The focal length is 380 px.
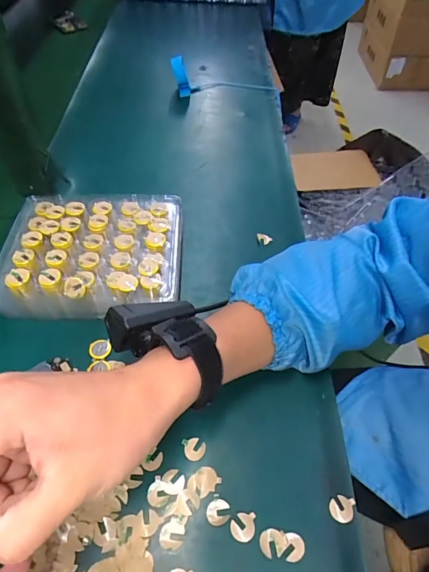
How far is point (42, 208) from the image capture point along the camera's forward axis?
0.408 meters

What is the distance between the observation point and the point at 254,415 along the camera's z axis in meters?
0.323

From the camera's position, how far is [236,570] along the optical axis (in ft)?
0.835

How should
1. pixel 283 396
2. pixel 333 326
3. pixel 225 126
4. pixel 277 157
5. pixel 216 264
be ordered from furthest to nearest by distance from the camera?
pixel 225 126 > pixel 277 157 > pixel 216 264 > pixel 283 396 > pixel 333 326

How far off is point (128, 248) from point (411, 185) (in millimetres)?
494

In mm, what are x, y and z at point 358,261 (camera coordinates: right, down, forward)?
(124, -21, 325)

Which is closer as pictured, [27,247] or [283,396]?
[283,396]

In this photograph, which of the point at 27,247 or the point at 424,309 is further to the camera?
the point at 27,247

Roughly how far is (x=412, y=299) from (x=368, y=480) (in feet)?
0.941

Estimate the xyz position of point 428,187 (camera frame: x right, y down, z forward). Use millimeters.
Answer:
(352, -162, 626)

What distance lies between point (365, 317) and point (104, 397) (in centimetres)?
23.4

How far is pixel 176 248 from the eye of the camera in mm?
392

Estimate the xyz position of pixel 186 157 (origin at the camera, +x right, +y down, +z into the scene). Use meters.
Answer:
(-0.044, -0.198, 0.583)

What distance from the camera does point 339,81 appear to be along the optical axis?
215.4cm

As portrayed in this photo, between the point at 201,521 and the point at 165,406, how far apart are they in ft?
0.360

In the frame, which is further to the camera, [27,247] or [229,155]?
[229,155]

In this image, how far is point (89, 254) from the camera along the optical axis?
37.1cm

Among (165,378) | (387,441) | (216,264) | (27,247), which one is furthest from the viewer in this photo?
(387,441)

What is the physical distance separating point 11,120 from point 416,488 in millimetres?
607

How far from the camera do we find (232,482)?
11.35 inches

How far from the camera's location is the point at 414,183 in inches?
24.49

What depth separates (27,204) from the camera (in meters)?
0.415

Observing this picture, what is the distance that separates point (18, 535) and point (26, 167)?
381 mm
